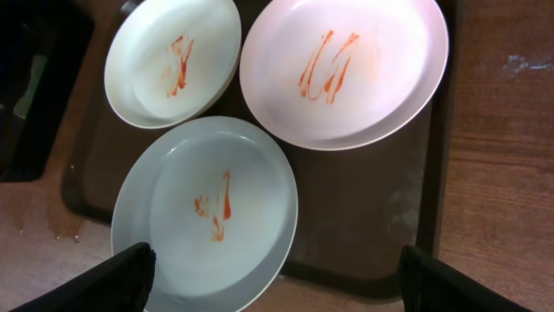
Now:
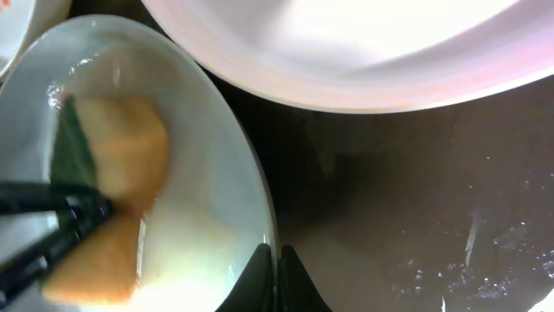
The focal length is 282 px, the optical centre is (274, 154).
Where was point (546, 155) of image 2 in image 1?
[381, 176]
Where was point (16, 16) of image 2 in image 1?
[169, 100]
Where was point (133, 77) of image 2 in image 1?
[226, 134]
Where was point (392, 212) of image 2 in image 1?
[332, 197]
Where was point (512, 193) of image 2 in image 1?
[372, 189]
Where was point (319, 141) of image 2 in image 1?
[306, 168]
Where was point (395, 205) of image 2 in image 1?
[333, 194]
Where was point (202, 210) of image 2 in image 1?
[250, 193]
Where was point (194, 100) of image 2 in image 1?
[255, 146]
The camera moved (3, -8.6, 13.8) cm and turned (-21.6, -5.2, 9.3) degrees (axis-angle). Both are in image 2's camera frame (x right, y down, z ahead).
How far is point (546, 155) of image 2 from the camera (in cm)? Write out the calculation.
Same point in image 1: (381, 176)
Lens distortion: small
With the camera's turn undone = (381, 176) rotated by (21.6, 5.2, -9.3) degrees = (412, 44)
Disparity in x = 412 − 546 = -134 px
Pixels from centre = 412 − 274 = 138 px
Depth = (focal length × move right − pixels from centre × move ahead) ÷ disparity = (282 × 3 − 138 × 13.8) ÷ (-134) = (846 − 1904.4) ÷ (-134) = -1058.4 ÷ (-134) = 7.9 cm
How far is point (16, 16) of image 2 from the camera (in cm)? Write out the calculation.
Same point in image 1: (169, 100)
Lens distortion: small
With the camera's turn undone = (169, 100) rotated by (21.6, 5.2, -9.3) degrees = (167, -1)
Disparity in x = 167 − 16 = 151 px
Pixels from centre = 167 − 274 = -107 px
Depth = (focal length × move right − pixels from centre × move ahead) ÷ disparity = (282 × 3 − (-107) × 13.8) ÷ 151 = (846 − (-1476.6)) ÷ 151 = 2322.6 ÷ 151 = 15.4 cm
